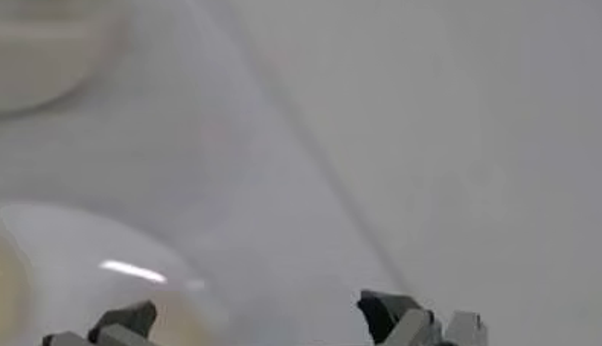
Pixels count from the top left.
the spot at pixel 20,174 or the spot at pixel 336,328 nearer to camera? Measured from the camera, the closer of the spot at pixel 20,174 and the spot at pixel 336,328 is the spot at pixel 20,174.
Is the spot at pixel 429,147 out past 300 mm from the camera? yes
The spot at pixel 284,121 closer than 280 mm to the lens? no
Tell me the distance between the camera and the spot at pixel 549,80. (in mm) From the look of it, the spot at pixel 549,80 is 423 mm from the camera.
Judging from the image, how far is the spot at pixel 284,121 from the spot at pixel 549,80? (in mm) Straight-line distance, the spot at pixel 284,121 to the spot at pixel 549,80: 233 mm.
